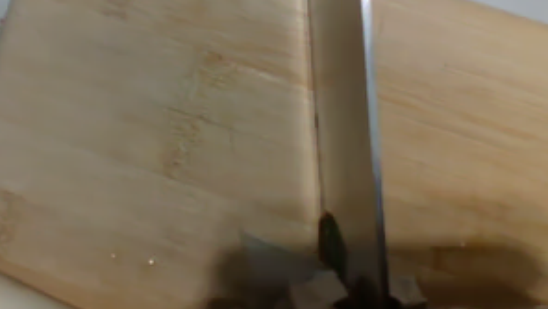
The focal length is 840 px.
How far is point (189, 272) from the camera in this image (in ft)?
0.835

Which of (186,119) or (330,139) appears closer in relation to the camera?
(330,139)

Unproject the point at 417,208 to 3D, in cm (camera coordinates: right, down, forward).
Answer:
(4.2, 1.6, 25.5)

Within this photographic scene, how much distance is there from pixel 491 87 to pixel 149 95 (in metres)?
0.102

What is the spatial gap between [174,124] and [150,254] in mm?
40

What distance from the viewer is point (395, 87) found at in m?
0.253

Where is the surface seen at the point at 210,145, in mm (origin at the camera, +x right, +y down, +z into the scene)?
(-19, -3, 252)

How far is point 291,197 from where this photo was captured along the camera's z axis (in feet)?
0.834

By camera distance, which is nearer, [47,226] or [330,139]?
[330,139]

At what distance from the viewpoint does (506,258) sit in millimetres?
257

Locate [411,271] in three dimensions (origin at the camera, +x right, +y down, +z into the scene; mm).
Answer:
(41, 34, 256)

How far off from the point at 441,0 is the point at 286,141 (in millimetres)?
62

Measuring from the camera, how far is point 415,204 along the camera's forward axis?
0.837 feet

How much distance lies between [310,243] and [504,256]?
0.187 feet

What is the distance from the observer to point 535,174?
10.06 inches

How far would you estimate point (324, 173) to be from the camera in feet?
0.748

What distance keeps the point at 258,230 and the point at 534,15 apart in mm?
111

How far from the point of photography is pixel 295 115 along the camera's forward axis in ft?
0.828

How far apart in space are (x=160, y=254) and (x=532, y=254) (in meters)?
0.110

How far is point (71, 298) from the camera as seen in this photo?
254 mm

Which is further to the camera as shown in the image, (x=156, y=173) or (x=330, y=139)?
(x=156, y=173)
